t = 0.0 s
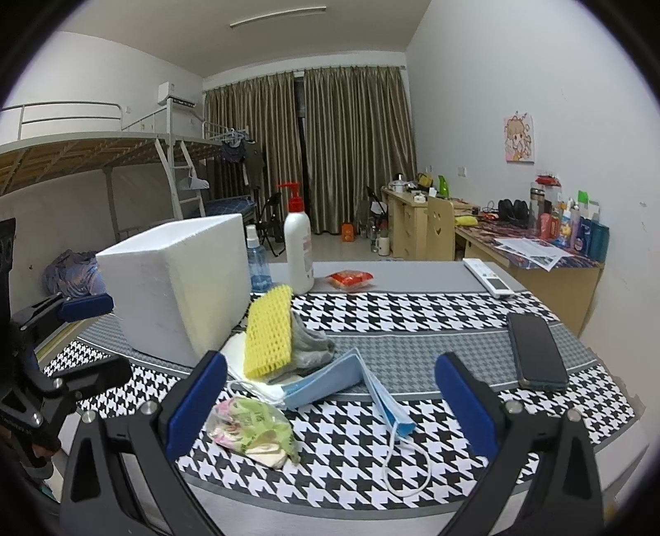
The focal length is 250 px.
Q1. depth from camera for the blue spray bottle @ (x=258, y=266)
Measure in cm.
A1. 46.9

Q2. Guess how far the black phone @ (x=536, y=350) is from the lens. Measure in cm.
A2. 24.1

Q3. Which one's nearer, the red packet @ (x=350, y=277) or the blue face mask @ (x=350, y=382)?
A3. blue face mask

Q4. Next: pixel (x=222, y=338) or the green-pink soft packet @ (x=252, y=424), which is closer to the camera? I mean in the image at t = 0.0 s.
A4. green-pink soft packet @ (x=252, y=424)

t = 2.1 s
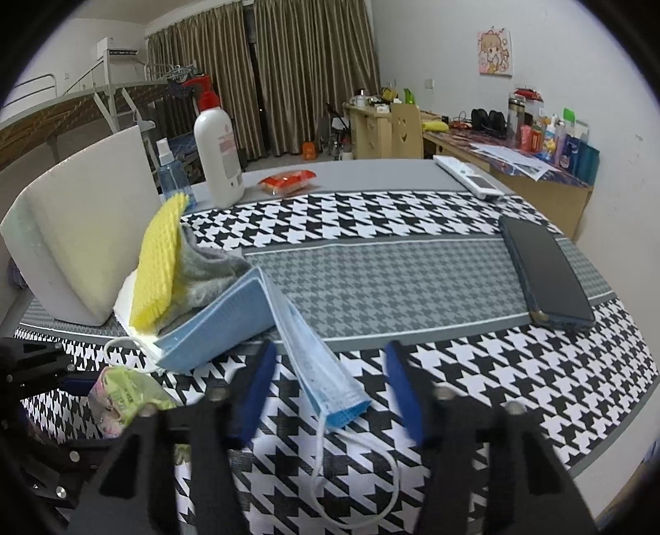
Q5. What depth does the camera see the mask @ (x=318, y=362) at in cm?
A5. 11.5

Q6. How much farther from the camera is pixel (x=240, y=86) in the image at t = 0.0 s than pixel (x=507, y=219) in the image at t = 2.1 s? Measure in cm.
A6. 278.3

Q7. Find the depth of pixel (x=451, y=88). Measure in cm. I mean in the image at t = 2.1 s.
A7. 124.2

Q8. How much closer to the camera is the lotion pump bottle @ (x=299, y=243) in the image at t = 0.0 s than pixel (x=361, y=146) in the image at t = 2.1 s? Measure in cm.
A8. 187.3

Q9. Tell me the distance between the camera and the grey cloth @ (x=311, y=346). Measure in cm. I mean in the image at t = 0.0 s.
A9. 27.7

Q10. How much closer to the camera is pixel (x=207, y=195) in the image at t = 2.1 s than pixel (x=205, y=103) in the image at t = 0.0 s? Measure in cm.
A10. 275.3

